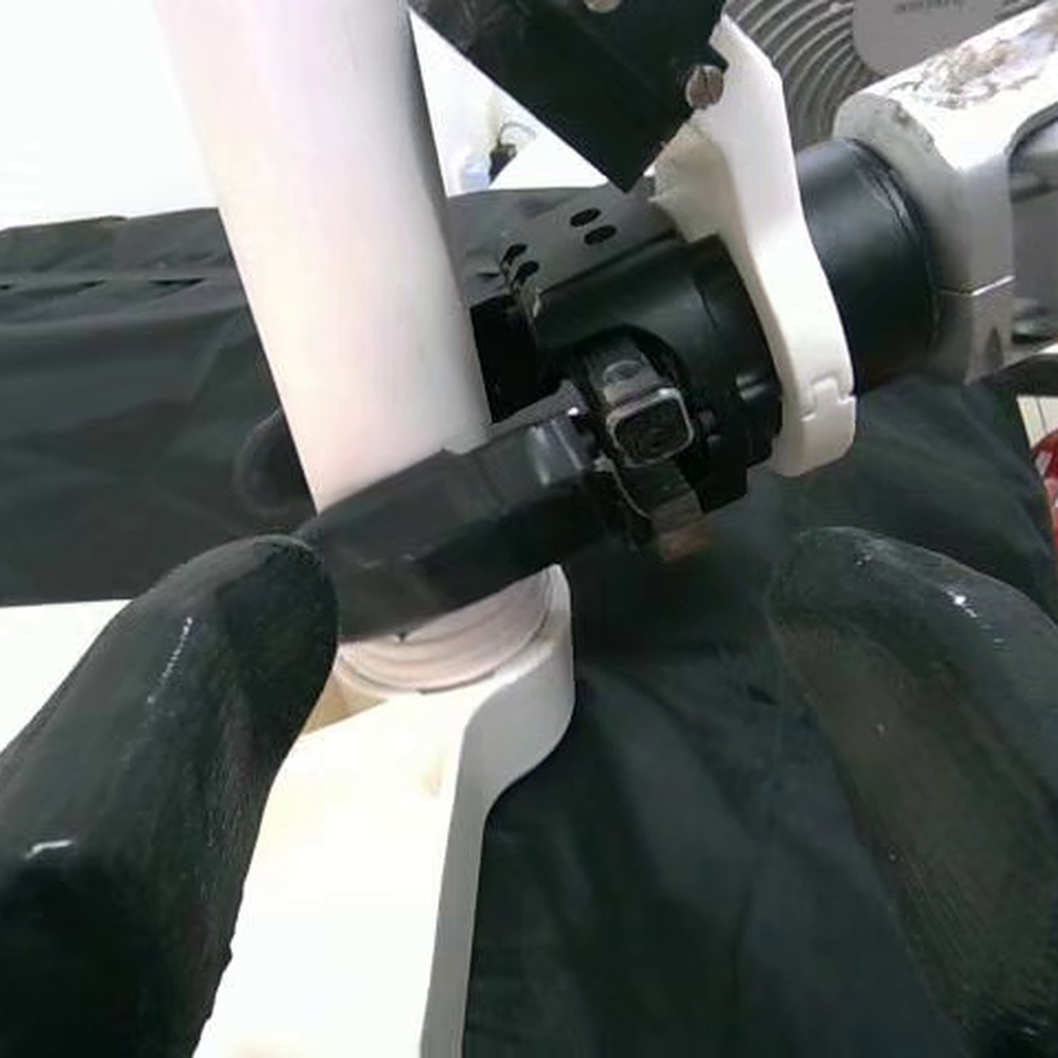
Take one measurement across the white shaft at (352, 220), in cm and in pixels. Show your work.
Actual size ≈ 3.7 cm
Edge pixels: (236, 255), (441, 194)
Size in pixels = √((441 - 236)² + (255 - 194)²) = 214 px
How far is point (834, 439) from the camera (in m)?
0.16
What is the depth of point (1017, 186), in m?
0.14
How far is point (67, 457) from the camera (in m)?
0.33
